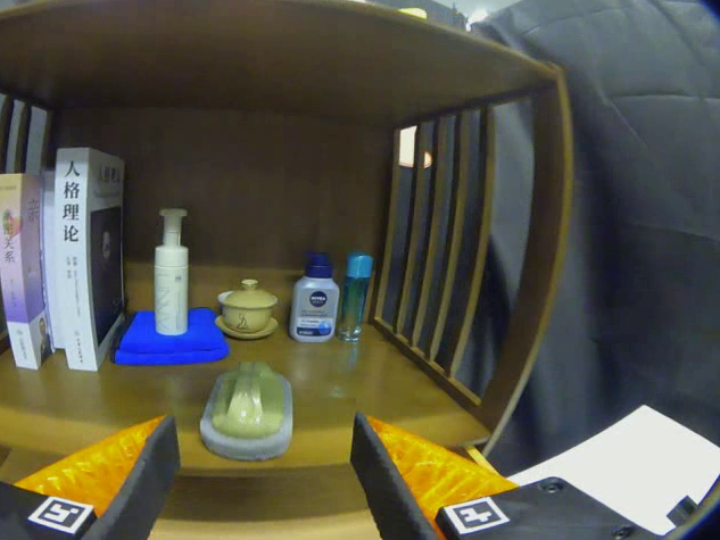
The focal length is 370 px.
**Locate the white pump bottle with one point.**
<170, 272>

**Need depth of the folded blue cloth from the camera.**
36.8 centimeters

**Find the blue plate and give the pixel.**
No blue plate visible

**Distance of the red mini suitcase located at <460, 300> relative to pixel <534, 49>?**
Not found

